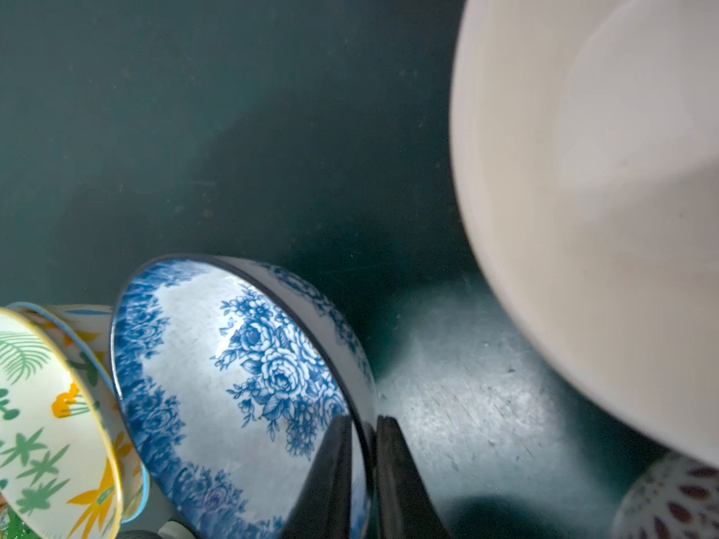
(1) What's the range from the camera to the point at <28, 315>? I need it in m.
Solution: 0.132
(2) How far into the scene is the point at <113, 370>, counting from the camera? I need it in m.
Solution: 0.117
(3) Camera distance of the point at <599, 31>? I need it in m.
Solution: 0.080
